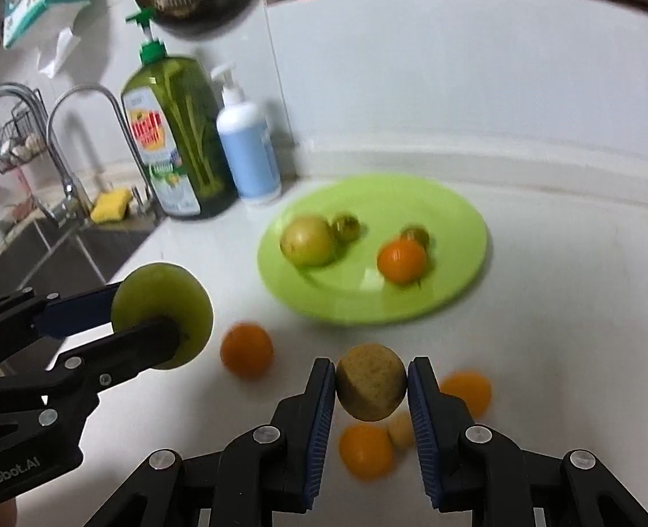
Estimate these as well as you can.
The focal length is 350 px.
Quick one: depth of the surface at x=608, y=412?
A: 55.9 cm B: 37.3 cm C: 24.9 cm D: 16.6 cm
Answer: D
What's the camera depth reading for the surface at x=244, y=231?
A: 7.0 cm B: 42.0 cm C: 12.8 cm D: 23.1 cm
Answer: B
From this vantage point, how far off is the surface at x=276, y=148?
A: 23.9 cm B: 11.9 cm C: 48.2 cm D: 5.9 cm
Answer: C
